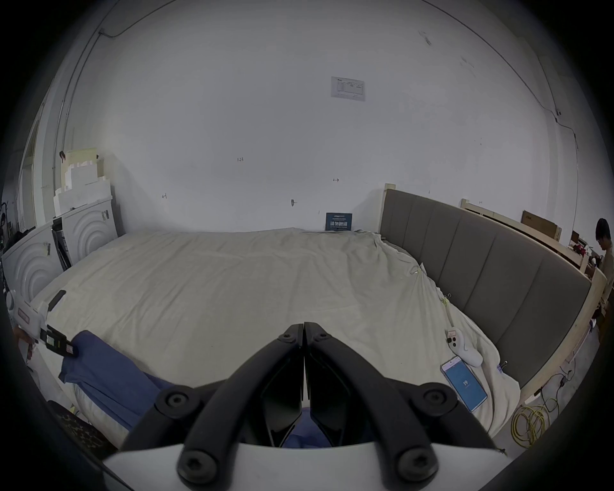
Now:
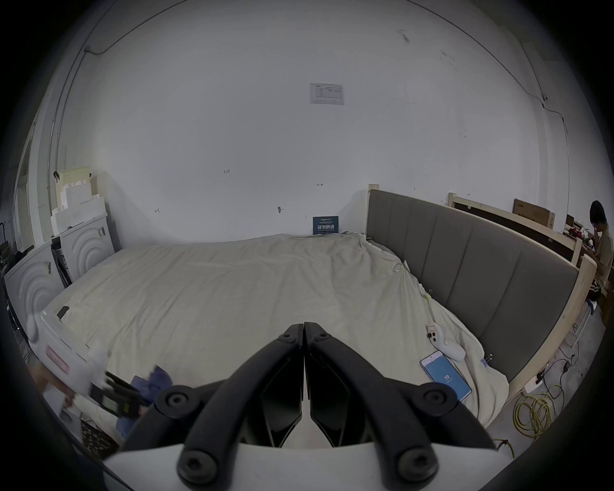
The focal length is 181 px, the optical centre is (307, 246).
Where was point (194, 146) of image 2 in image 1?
[207, 132]
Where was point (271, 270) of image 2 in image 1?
[284, 265]
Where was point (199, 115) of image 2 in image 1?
[215, 101]
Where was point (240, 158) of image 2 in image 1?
[255, 147]
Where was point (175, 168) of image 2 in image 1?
[186, 154]
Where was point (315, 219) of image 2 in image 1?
[328, 214]
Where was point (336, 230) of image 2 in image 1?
[348, 228]
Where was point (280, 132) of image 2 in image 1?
[299, 123]
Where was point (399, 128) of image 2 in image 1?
[418, 130]
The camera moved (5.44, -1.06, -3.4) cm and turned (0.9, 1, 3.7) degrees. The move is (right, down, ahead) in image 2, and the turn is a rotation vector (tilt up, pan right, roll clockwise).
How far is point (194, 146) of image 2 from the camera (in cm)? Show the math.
Match in image 1: (207, 132)
Lens distortion: too large to triangulate
Depth by eye ≈ 96.3 cm
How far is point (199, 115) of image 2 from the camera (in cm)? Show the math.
Match in image 1: (215, 101)
Lens distortion: too large to triangulate
Depth by eye ≈ 88.3 cm
